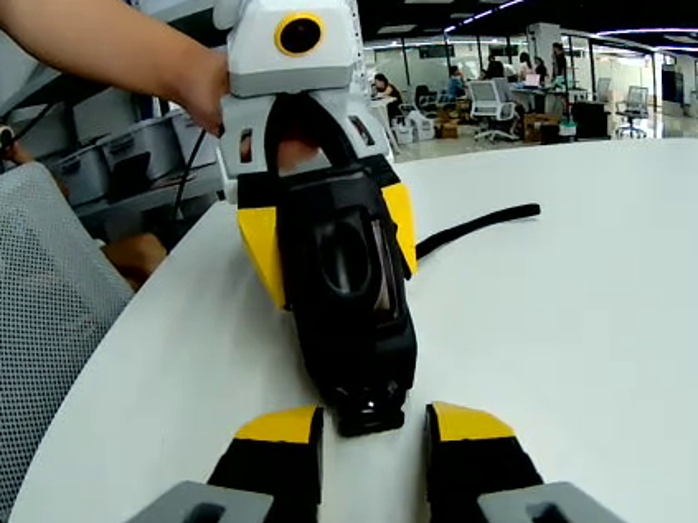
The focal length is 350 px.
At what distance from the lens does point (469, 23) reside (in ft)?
15.462

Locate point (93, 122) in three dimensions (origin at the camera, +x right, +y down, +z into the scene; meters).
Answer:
(-1.652, -0.837, 1.648)

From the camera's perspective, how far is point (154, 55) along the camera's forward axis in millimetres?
211

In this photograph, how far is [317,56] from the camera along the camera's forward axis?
0.168 meters

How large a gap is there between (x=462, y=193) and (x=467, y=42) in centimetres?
609.4

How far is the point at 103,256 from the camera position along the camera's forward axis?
0.263 metres

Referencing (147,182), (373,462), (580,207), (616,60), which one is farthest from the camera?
(616,60)

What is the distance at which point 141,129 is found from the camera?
1078 millimetres

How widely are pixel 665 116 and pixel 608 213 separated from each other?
18.758 feet

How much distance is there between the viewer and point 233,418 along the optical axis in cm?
14.0

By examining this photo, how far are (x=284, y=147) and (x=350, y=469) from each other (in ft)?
0.583

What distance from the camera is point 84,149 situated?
3.581 ft

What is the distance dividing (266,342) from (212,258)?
0.523 ft

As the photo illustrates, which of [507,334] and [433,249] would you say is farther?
[433,249]

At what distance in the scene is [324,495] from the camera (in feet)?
0.332

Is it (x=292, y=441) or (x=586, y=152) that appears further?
(x=586, y=152)

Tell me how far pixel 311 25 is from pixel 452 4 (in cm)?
611.0

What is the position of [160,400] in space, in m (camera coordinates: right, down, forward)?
(-0.099, 0.073, 0.153)

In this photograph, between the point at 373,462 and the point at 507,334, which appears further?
the point at 507,334

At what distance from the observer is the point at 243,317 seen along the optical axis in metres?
0.214

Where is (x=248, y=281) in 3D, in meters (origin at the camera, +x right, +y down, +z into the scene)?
(-0.077, 0.016, 0.259)

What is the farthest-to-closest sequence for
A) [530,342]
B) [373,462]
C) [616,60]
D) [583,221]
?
[616,60]
[583,221]
[530,342]
[373,462]

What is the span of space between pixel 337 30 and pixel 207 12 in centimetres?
92.7
